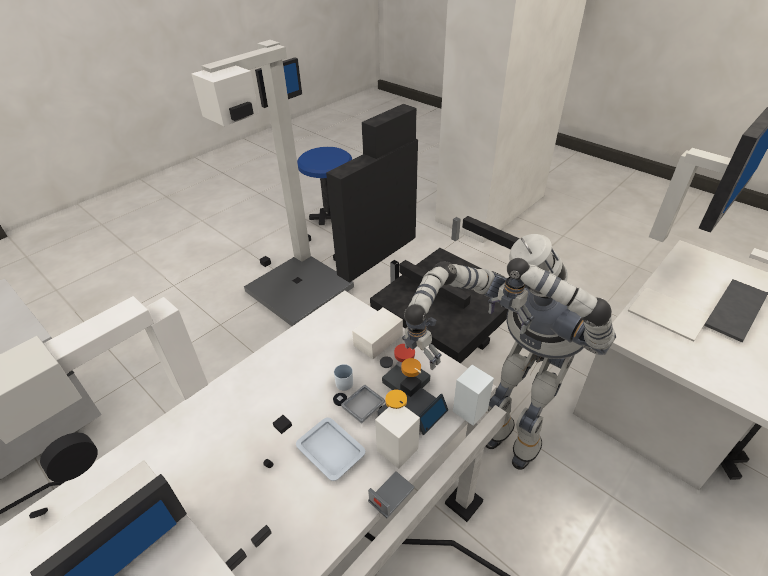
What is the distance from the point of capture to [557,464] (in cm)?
251.3

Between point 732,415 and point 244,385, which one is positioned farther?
point 732,415

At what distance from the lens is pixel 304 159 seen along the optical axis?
155.53 inches

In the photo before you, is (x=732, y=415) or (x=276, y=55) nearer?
(x=732, y=415)

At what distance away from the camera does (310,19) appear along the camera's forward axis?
5.461m

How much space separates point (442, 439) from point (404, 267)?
1.084 metres

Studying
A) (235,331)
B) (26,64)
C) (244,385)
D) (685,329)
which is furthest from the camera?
(26,64)

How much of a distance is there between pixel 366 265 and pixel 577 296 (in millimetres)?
1410

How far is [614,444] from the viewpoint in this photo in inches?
101.99

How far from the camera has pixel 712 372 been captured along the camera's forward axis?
6.899 ft

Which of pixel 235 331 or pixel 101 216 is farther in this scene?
pixel 101 216

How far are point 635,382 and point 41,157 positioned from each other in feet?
15.283

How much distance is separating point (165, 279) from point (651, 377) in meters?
3.188

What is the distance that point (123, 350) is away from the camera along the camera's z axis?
10.349 ft

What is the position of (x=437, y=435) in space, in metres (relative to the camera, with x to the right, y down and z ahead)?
(0.184, 0.506, 1.715)

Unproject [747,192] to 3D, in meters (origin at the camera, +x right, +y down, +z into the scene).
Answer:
(3.080, -0.809, 4.236)

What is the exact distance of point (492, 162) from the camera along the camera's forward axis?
3.491 m

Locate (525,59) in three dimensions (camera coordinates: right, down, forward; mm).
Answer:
(902, -1457, 3187)

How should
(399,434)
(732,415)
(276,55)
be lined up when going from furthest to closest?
1. (276,55)
2. (732,415)
3. (399,434)

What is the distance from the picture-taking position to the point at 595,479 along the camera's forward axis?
8.036 ft

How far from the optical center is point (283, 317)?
10.841ft

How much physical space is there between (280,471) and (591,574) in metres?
1.460

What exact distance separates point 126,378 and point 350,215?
1728 mm
